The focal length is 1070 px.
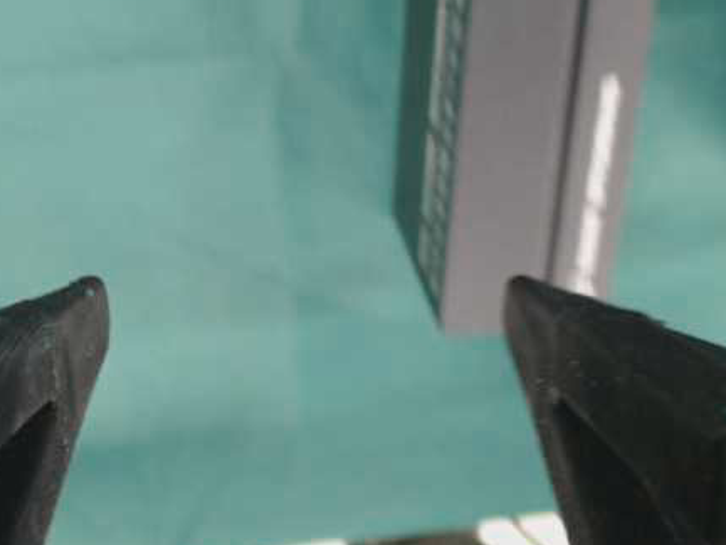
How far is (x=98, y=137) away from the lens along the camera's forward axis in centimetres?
39.0

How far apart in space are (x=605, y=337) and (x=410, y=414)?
13.66 inches

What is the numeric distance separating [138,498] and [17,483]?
347 millimetres

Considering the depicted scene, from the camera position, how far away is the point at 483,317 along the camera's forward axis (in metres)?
0.35

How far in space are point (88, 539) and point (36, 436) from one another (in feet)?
1.18

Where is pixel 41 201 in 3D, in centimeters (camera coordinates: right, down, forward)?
(-12.1, -2.7, 39.7)

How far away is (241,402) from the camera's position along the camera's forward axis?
455 mm

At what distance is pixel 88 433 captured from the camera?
1.472 feet

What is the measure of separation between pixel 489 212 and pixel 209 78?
0.12m

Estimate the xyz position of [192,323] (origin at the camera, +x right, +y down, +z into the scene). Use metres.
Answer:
(-0.069, 0.021, 0.433)

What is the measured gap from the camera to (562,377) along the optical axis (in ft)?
0.46

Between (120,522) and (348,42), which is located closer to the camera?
(348,42)

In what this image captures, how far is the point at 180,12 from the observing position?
374mm

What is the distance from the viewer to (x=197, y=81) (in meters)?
0.39

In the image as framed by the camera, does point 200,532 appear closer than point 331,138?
No

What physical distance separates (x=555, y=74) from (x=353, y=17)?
3.90 inches

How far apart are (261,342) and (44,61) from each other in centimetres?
14.4

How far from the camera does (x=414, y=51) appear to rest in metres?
0.38

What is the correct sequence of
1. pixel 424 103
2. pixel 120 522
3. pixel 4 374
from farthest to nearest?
pixel 120 522, pixel 424 103, pixel 4 374

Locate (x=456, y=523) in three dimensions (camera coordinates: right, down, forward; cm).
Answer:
(4.3, 11.7, 50.3)

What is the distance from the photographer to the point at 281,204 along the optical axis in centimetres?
41.5

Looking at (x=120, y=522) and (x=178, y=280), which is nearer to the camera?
(x=178, y=280)

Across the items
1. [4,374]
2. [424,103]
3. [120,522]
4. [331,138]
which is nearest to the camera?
[4,374]
